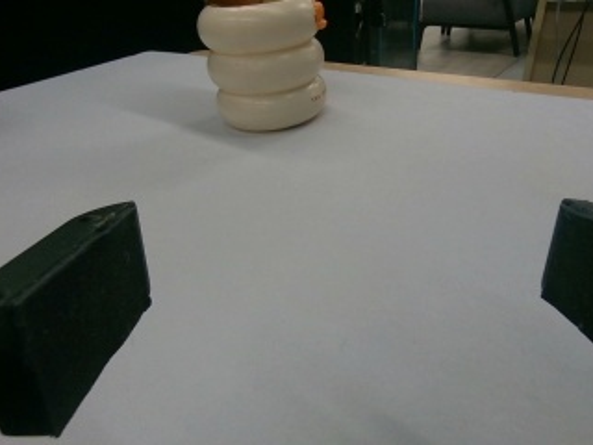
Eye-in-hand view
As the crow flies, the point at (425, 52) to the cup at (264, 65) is 325.9 centimeters.
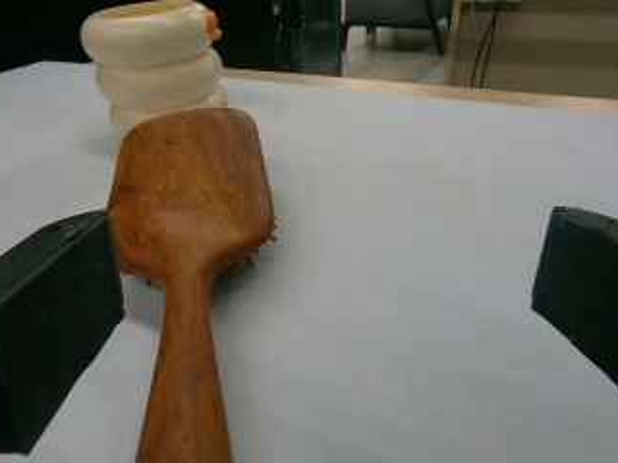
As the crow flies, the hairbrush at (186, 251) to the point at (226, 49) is 143.3 centimeters.
